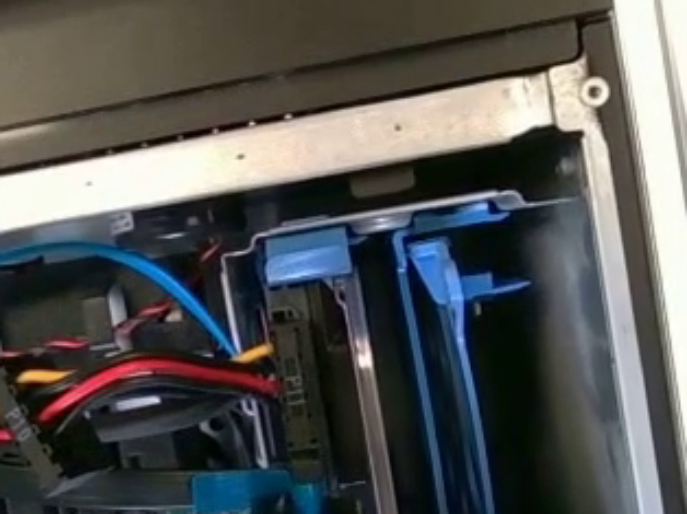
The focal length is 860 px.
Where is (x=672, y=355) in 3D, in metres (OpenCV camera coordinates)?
(0.119, 0.036, 0.326)

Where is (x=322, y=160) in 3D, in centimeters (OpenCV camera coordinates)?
(-0.4, -1.7, 15.3)

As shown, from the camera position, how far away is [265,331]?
17.2 centimetres

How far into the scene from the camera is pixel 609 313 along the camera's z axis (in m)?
0.156

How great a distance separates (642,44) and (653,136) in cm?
3.3

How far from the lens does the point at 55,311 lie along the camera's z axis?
21.8cm

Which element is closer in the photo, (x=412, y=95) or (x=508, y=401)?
(x=412, y=95)

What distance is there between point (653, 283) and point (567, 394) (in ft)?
0.181

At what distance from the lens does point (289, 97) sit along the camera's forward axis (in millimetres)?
153

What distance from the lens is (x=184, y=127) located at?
15.4cm

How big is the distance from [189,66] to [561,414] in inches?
4.65

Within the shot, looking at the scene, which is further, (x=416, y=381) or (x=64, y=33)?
(x=416, y=381)

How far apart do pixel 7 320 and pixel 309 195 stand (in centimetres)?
9.6

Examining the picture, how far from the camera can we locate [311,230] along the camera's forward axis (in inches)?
6.70

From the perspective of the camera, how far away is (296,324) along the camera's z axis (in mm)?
168

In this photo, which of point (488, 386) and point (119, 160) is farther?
point (488, 386)

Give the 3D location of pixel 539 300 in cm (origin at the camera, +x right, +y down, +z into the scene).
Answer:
(4.5, 1.0, 20.6)

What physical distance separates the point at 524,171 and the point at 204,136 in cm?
6.1

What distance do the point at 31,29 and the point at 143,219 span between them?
44 mm

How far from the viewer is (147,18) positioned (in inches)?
5.99

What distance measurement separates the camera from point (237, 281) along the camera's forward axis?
169 millimetres

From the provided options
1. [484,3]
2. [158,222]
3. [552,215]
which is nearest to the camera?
[484,3]

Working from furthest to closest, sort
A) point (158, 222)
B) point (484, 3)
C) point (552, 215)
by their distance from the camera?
point (552, 215)
point (158, 222)
point (484, 3)
